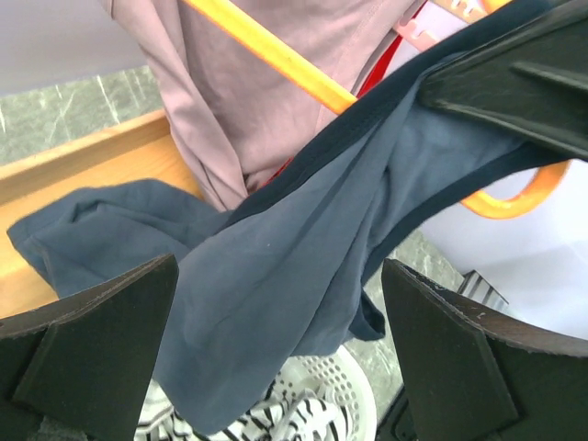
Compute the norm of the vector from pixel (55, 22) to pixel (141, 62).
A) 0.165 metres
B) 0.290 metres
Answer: A
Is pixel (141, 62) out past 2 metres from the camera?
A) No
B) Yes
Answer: A
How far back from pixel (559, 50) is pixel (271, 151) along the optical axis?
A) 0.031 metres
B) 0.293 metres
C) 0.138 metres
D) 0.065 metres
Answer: B
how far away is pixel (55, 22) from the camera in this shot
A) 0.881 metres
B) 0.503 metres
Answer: B
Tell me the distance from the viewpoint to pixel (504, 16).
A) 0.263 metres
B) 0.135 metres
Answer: B
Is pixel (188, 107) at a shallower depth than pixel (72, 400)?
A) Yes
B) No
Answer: B
